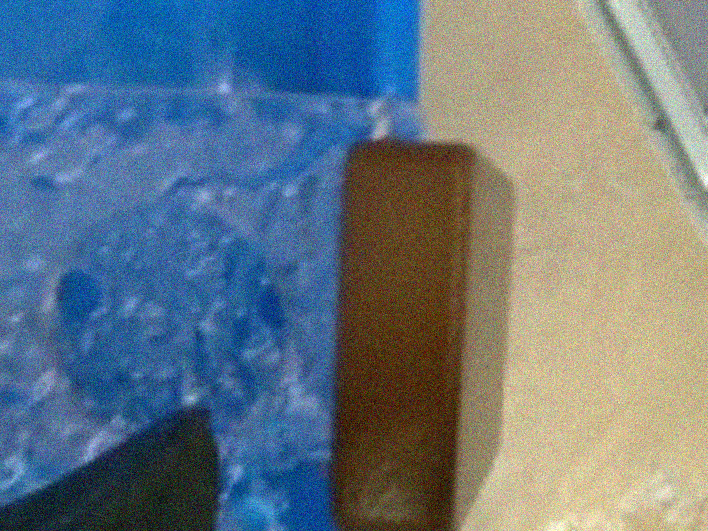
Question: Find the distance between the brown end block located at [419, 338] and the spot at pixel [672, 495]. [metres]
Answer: roughly 0.216 m

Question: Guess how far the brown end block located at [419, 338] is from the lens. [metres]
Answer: roughly 0.148 m

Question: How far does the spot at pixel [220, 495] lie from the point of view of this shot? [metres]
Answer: roughly 0.165 m

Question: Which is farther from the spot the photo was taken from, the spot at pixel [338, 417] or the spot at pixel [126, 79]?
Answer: the spot at pixel [126, 79]

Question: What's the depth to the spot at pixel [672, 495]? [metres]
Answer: roughly 0.330 m

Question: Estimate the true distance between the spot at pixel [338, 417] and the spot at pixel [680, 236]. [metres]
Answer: roughly 0.211 m

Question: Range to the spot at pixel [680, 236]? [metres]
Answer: roughly 0.328 m

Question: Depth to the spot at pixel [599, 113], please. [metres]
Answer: roughly 0.321 m

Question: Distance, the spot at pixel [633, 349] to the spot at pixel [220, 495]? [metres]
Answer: roughly 0.196 m

